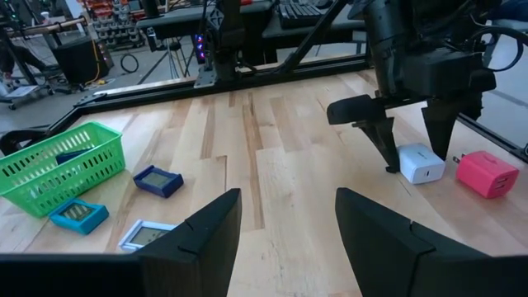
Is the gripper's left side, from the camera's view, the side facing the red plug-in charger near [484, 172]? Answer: no
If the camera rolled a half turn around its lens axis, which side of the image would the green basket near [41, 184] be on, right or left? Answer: right
